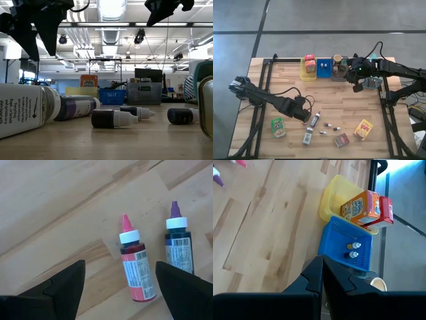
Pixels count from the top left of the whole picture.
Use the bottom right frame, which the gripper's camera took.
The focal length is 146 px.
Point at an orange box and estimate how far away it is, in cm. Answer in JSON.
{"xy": [361, 206], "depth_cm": 38.1}
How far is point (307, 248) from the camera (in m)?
0.40
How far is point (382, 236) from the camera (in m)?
1.86
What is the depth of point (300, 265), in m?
0.38
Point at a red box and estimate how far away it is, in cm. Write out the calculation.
Position in the image: (386, 209)
Edge pixels: (375, 228), (391, 201)
Span in pixels = √((391 − 375)² + (228 − 201)²) = 31 px
Physical span ≈ 8.3 cm
Depth = focal length × physical span ÷ span in pixels = 146 × 8.3 ÷ 31 = 39.1 cm
